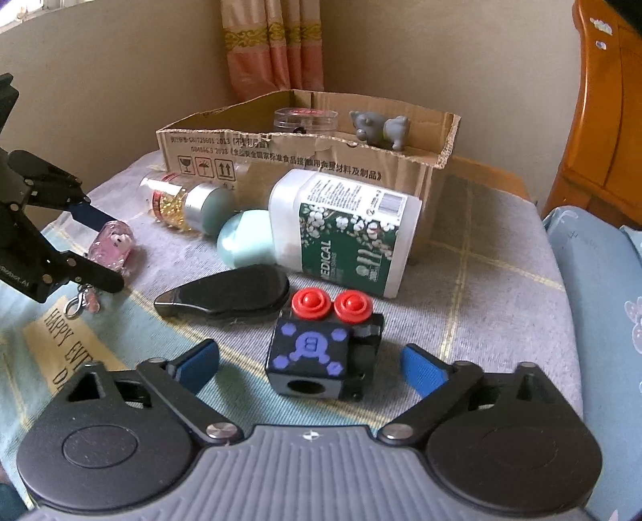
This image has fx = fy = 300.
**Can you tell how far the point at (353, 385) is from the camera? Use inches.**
4.9

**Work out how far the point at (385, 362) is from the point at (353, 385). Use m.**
0.034

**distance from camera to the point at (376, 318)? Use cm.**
14.2

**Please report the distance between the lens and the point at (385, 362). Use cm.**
15.1

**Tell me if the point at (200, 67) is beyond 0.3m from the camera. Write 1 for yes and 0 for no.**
1

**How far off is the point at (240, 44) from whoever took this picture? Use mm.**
543

